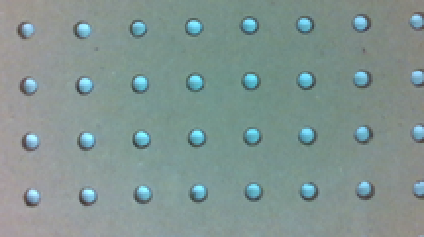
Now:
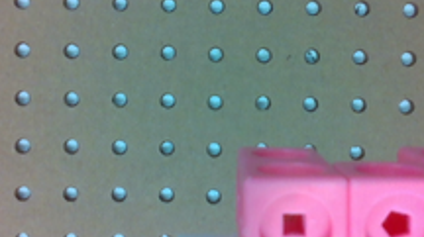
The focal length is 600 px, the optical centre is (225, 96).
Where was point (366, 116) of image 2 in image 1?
out of view
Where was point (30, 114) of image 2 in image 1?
out of view
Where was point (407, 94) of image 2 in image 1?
out of view
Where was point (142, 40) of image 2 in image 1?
out of view
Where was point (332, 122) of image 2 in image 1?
out of view
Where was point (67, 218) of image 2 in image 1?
out of view
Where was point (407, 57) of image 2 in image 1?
out of view
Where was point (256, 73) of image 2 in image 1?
out of view
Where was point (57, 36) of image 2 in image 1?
out of view
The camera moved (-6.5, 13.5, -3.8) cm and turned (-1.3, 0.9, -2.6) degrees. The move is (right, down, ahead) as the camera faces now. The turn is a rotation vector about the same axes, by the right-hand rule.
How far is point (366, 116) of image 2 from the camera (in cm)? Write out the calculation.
Same point in image 1: out of view, so can't triangulate
Depth by eye ≈ 32.0 cm
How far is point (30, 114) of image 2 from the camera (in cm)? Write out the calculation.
Same point in image 1: out of view, so can't triangulate
Depth by eye ≈ 31.9 cm
